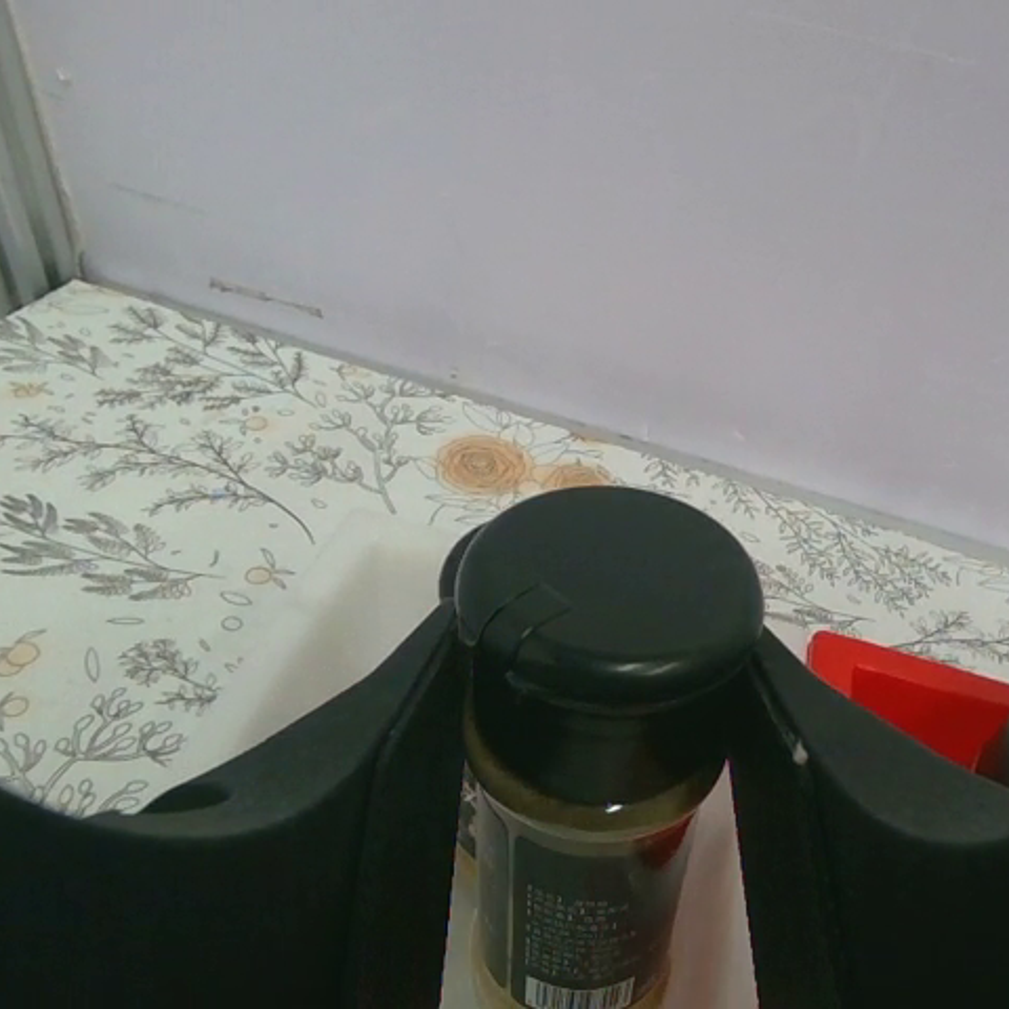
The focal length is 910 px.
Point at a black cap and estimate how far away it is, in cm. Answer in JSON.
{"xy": [608, 583], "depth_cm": 11.8}
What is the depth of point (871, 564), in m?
0.364
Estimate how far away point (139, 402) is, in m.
0.377
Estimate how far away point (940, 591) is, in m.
0.357
